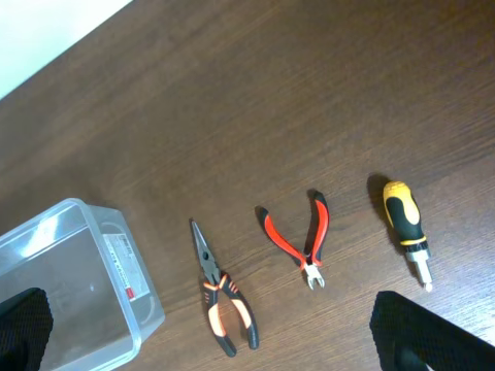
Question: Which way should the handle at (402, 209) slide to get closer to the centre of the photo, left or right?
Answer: Left.

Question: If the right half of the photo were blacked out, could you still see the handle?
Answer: No.

